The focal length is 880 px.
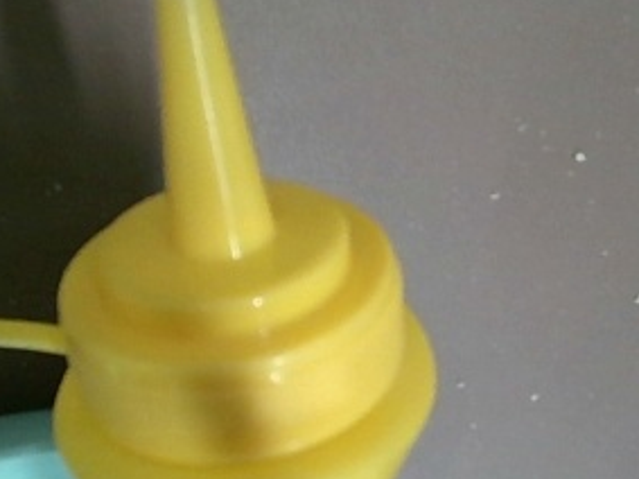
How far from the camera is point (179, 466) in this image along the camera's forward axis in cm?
10.7

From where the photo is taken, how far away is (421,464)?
11.46 inches

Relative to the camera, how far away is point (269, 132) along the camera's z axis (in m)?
0.189

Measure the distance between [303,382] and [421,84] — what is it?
0.350ft

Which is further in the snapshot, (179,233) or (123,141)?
(123,141)

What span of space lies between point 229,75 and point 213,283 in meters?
0.026

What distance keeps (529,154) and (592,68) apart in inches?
1.01

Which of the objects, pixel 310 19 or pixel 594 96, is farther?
pixel 594 96

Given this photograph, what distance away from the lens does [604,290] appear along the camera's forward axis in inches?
10.42

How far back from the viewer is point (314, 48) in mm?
180

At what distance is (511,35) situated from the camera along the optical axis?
0.194 m

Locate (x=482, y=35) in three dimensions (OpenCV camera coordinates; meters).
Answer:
(0.036, -0.044, 0.191)

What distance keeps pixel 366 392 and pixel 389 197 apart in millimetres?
109

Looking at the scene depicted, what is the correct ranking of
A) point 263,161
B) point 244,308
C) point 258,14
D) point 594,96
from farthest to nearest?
point 594,96
point 263,161
point 258,14
point 244,308

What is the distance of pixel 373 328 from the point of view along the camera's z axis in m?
0.106

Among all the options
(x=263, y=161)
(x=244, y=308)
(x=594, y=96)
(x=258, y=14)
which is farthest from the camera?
(x=594, y=96)

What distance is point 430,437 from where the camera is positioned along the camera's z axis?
283 millimetres

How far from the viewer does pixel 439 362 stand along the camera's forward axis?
260 millimetres

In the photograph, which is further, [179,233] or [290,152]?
[290,152]

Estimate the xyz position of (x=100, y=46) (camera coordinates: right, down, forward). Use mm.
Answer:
(-40, -36, 165)

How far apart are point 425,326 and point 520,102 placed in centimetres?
7.2

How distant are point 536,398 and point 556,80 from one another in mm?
125

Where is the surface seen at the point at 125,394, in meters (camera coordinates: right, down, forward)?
(-0.023, 0.019, 0.106)
